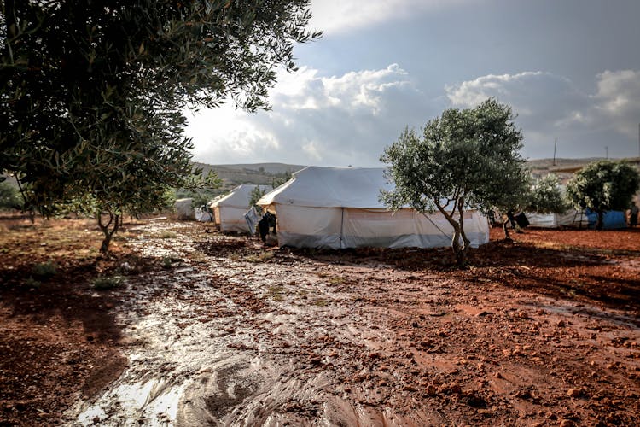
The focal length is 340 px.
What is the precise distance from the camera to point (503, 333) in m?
5.58

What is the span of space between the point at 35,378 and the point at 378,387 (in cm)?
416

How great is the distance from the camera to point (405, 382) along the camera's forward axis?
13.3 ft

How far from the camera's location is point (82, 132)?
3.42 m

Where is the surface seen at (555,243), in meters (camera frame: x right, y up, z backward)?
(12.54, -1.61, -17.84)

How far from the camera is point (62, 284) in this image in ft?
29.6

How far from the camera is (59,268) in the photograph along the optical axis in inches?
432

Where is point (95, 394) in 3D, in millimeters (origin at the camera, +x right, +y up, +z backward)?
(-2591, -2079, -3869)

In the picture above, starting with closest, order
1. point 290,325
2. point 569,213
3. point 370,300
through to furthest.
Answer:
point 290,325
point 370,300
point 569,213

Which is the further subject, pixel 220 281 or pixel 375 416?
pixel 220 281

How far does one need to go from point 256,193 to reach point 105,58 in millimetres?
25702

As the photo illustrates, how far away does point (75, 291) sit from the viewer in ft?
27.6

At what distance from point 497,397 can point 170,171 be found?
4.51 m

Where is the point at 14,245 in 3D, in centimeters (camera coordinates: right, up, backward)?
(-1480, -155, -1630)

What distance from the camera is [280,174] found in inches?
1902

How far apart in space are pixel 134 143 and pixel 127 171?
0.50 m

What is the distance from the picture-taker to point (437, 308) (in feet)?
23.2

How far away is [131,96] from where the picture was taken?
12.5 feet

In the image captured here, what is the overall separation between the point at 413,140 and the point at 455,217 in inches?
282

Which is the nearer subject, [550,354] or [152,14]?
[152,14]

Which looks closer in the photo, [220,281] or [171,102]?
[171,102]

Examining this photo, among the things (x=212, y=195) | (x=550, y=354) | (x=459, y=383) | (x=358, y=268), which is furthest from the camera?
(x=212, y=195)

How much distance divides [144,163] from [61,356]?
319cm
